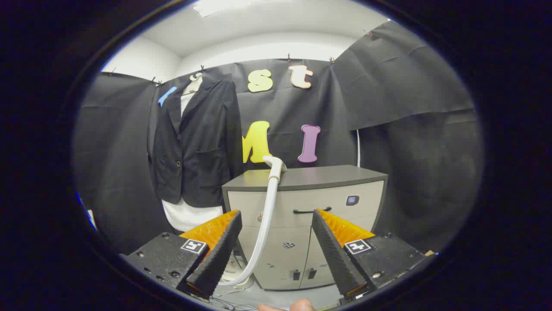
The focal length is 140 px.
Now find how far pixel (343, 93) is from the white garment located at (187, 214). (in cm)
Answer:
127.6
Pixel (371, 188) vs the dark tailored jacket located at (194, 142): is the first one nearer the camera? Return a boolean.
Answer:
true
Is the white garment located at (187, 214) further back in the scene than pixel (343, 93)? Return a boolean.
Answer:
false
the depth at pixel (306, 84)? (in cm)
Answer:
91.1
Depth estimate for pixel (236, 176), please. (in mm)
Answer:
529
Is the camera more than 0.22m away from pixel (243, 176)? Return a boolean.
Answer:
true
